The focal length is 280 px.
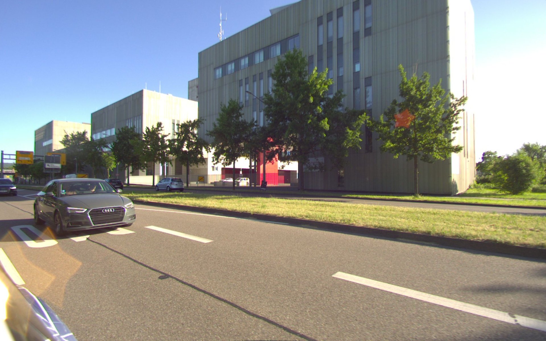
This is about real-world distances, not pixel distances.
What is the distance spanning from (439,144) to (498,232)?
56.2ft

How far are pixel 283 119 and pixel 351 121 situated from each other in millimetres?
6123

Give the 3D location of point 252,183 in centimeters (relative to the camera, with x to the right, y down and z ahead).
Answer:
(-234, 202, 4073)

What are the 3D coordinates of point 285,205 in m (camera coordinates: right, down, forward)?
(0.70, 1.50, 12.17)

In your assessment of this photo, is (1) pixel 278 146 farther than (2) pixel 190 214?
Yes

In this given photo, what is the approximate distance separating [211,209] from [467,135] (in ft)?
109

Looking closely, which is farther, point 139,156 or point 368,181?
point 139,156

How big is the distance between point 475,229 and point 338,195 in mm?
21470

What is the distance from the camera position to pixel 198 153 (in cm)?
4081

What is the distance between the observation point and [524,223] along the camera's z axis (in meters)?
7.04

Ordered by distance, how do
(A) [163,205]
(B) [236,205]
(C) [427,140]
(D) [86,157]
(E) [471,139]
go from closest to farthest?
(B) [236,205] < (A) [163,205] < (C) [427,140] < (E) [471,139] < (D) [86,157]

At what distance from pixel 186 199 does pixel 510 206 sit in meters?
18.0

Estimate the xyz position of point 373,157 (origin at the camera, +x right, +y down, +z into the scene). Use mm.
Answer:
(10810, -1165, 29246)

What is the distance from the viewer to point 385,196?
2489 centimetres

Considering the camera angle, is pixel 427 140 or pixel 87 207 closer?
pixel 87 207

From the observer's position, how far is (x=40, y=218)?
8.17 meters

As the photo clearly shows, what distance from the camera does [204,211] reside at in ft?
36.7

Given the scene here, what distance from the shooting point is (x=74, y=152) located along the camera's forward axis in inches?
2959

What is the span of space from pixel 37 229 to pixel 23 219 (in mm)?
2840

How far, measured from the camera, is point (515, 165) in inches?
1000

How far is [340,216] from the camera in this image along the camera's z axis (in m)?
8.58

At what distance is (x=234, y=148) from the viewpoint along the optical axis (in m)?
32.6

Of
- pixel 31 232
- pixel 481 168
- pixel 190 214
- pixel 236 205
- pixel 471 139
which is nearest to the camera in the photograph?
pixel 31 232
